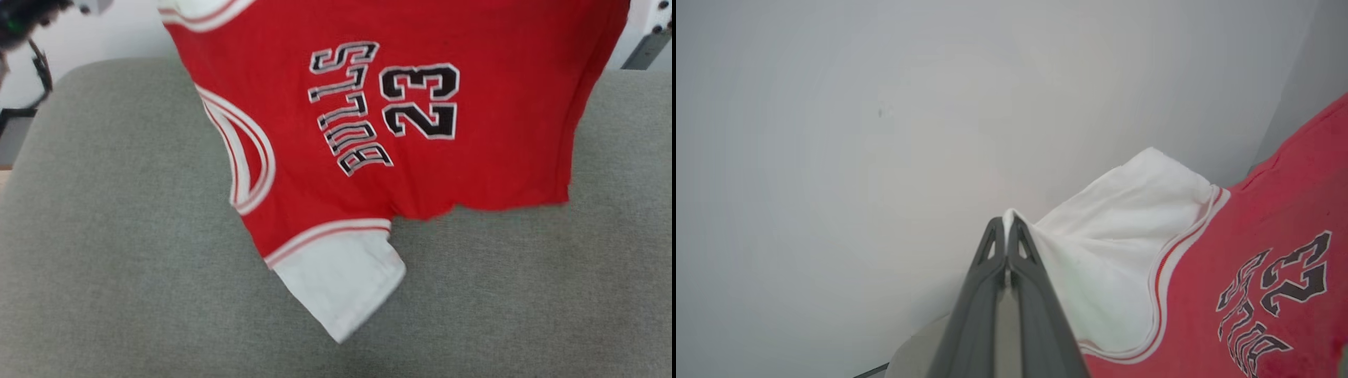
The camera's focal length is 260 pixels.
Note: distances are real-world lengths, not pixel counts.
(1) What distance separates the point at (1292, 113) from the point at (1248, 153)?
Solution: 0.107 m.
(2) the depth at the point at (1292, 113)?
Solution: 0.491 m.
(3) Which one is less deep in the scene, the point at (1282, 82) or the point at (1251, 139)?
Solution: The point at (1282, 82).
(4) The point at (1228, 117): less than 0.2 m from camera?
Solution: No.
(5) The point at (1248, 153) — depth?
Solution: 0.540 m.
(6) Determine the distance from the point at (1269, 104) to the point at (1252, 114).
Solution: 0.037 m.
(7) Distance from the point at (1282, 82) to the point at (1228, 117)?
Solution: 0.110 m.
